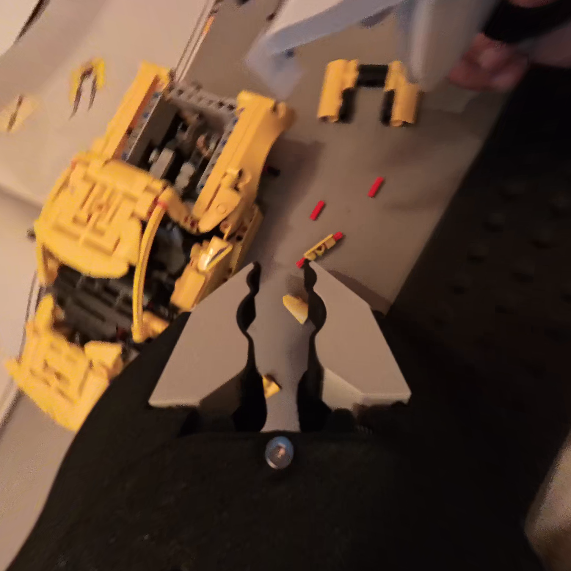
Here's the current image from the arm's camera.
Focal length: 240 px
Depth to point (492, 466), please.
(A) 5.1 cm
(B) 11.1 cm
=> A
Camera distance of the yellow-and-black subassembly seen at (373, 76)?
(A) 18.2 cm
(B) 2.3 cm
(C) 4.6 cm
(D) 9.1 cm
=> A
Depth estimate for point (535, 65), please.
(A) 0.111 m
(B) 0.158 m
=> B
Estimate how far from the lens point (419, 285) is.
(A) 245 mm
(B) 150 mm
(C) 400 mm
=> B
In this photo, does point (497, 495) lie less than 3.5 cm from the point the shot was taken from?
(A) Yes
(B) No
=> B
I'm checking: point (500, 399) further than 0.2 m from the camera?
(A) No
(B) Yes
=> A
